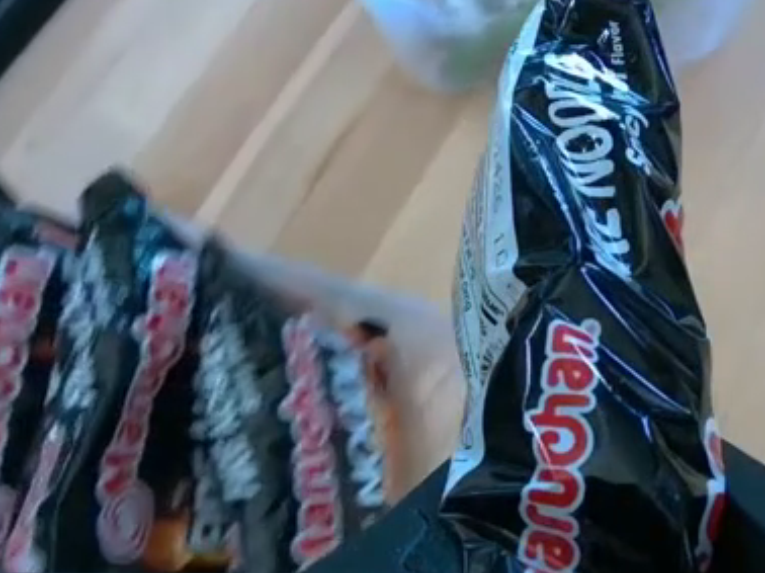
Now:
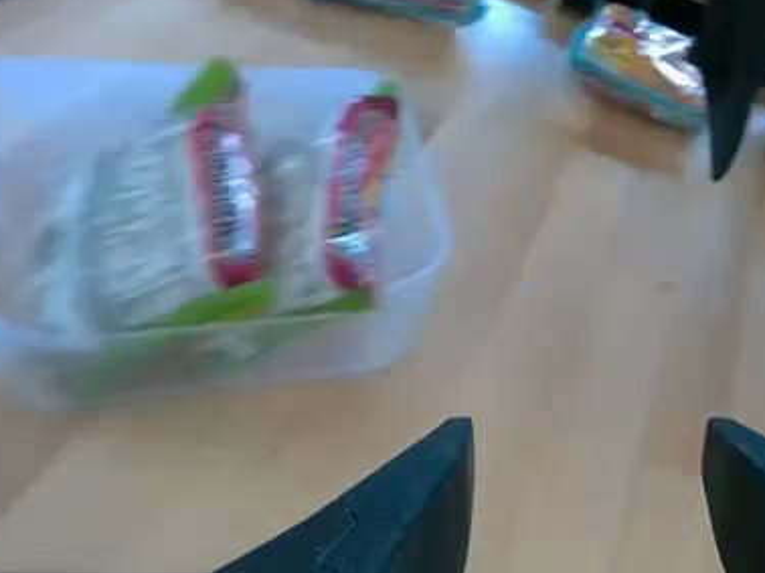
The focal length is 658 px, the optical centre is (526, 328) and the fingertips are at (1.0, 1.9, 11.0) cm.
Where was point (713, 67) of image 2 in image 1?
out of view
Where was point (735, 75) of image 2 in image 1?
out of view
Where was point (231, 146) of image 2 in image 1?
out of view
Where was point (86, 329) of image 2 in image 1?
[474, 10]
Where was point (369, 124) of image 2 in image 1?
out of view
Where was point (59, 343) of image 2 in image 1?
[453, 25]
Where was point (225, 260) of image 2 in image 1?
out of view
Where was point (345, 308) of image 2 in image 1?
out of view
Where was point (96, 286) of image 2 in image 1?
out of view
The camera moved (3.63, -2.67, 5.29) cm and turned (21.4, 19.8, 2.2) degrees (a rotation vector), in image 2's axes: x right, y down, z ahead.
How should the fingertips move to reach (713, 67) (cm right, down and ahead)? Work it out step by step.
Match in image 1: out of view, so can't triangulate
Depth by eye ≈ 30.4 cm
Right of the camera = (x − centre x) × depth / focal length = (713 − 526) × 30.4 / 658 = 8.6 cm
Down from the camera = (y − centre y) × depth / focal length = (67 − 328) × 30.4 / 658 = -12.1 cm
From the fingertips = (right, down, depth) − fingertips = (8.6, -12.1, 30.4) − (1.0, 1.9, 11.0) = (7.6, -14.0, 19.4) cm
Between the fingers? no
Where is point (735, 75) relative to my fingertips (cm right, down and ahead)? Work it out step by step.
Match in image 1: out of view, so can't triangulate
Depth by eye ≈ 28.7 cm
Right of the camera = (x − centre x) × depth / focal length = (735 − 526) × 28.7 / 658 = 9.1 cm
Down from the camera = (y − centre y) × depth / focal length = (75 − 328) × 28.7 / 658 = -11.0 cm
From the fingertips = (right, down, depth) − fingertips = (9.1, -11.0, 28.7) − (1.0, 1.9, 11.0) = (8.1, -12.9, 17.7) cm
Between the fingers? no
